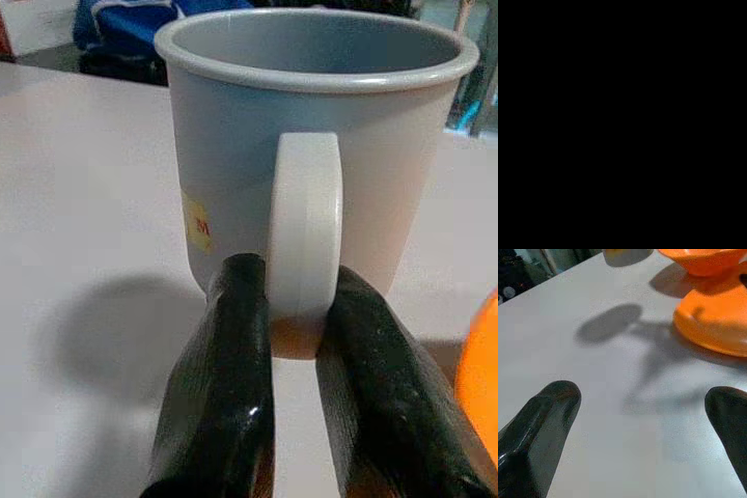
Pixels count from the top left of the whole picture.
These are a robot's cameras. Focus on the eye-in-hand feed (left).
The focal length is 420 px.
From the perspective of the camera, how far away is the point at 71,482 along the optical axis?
170 millimetres

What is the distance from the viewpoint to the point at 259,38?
15.9 centimetres

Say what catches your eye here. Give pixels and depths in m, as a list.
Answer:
- grey mug [315, 136]: 0.093 m

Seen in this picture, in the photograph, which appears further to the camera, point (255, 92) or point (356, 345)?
point (255, 92)

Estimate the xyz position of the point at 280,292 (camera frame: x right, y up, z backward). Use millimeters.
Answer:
(6, -8, -74)

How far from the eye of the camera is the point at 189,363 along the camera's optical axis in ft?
0.214

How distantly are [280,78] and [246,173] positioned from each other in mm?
27

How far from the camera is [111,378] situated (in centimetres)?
20.8

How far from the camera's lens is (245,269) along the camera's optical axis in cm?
8.1

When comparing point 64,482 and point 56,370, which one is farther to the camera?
point 56,370

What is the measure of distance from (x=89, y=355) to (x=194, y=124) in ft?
0.498

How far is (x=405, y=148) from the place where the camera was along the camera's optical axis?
0.111 metres

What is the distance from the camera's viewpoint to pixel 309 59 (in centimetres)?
16.7

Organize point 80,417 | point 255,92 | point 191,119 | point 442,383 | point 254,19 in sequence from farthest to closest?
point 80,417
point 254,19
point 191,119
point 255,92
point 442,383

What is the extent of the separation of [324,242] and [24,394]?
18.7cm

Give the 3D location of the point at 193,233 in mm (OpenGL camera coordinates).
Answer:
(-19, 6, -145)

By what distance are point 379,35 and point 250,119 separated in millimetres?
88

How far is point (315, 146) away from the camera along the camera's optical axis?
0.294 ft
